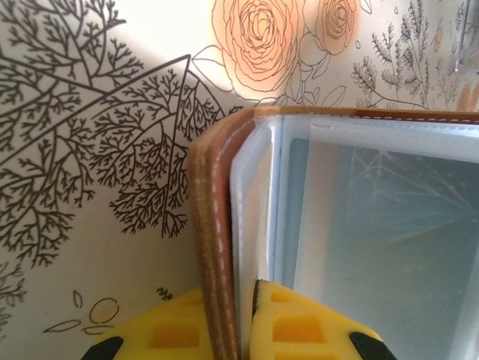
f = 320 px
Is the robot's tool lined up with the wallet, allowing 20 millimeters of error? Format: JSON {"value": false}
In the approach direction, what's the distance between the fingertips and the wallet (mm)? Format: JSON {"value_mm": 16}
